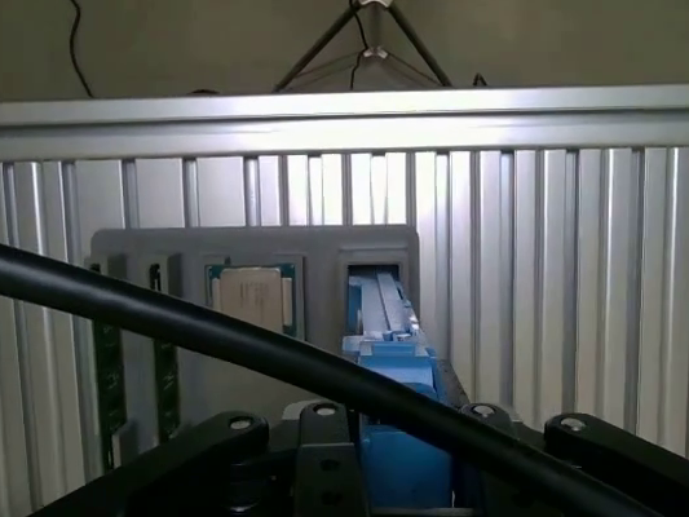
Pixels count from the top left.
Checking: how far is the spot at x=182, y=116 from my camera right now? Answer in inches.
I'd say 12.5 in.
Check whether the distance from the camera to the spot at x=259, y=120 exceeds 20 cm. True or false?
True.
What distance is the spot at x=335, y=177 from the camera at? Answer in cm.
Approximately 31.9 cm.
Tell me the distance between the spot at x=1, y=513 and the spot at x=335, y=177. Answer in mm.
I get 323 mm.
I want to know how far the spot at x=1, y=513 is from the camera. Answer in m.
The spot at x=1, y=513 sits about 0.354 m away.
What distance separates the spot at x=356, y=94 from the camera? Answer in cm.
About 31.3 cm.
